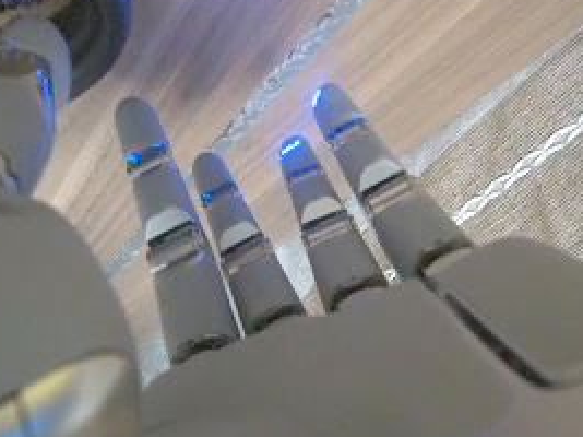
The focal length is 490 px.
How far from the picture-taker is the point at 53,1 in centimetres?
13.6

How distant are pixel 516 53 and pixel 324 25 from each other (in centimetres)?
21.5

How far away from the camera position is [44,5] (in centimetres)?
13.6

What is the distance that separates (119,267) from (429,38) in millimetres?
287

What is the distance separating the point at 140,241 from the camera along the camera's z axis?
36.6 cm

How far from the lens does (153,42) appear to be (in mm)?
175

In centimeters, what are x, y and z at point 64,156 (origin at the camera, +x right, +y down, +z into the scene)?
(-10.3, -2.6, 21.5)

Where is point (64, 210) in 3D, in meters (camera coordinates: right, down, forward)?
(-0.126, -0.004, 0.264)

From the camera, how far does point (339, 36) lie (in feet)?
0.758

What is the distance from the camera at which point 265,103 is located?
0.846 feet

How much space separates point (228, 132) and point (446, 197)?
27.3 cm

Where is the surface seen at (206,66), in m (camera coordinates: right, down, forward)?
(-0.037, -0.060, 0.204)

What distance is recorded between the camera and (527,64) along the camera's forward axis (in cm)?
40.2

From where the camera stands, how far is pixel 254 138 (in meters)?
0.293

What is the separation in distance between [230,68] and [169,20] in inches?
1.87

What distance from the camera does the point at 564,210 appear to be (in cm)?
40.4
